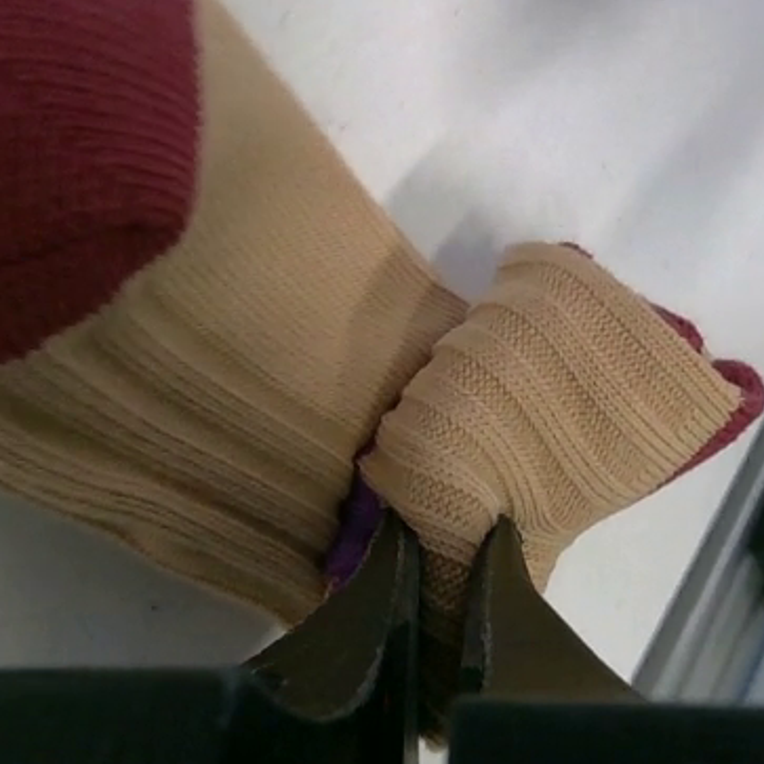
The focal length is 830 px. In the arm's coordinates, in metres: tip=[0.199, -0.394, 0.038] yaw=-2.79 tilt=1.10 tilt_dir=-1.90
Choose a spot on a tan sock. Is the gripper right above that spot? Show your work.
Tan sock: pixel (565, 403)
Spot straight below the gripper: (460, 532)
Offset right in the image ≈ 0.003 m
Offset up in the image ≈ 0.025 m
Image right, in the arm's axes = (cos(yaw), sin(yaw)) = (cos(-2.79), sin(-2.79)) = (-0.939, -0.344)
Image up, in the arm's axes = (-sin(yaw), cos(yaw)) = (0.344, -0.939)
Move = offset right · image right + offset up · image up = 0.003 · (-0.939, -0.344) + 0.025 · (0.344, -0.939) = (0.006, -0.025) m
Goal = tip + move = (0.199, -0.394) + (0.006, -0.025) = (0.205, -0.419) m
Length of the move = √(0.006² + (-0.025)²) = 0.026 m
Lined up (within 0.02 m)? 0.026 ≥ 0.02, so no
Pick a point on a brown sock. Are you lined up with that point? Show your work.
Brown sock: pixel (114, 283)
Spot straight below the gripper: (460, 532)
Offset right in the image ≈ -0.061 m
Offset up in the image ≈ 0.042 m
Image right, in the arm's axes = (cos(yaw), sin(yaw)) = (cos(-2.79), sin(-2.79)) = (-0.939, -0.344)
Image up, in the arm's axes = (-sin(yaw), cos(yaw)) = (0.344, -0.939)
Move = offset right · image right + offset up · image up = -0.061 · (-0.939, -0.344) + 0.042 · (0.344, -0.939) = (0.072, -0.018) m
Goal = tip + move = (0.199, -0.394) + (0.072, -0.018) = (0.271, -0.412) m
Length of the move = √(0.072² + (-0.018)²) = 0.074 m
Lined up (within 0.02 m)? 0.074 ≥ 0.02, so no
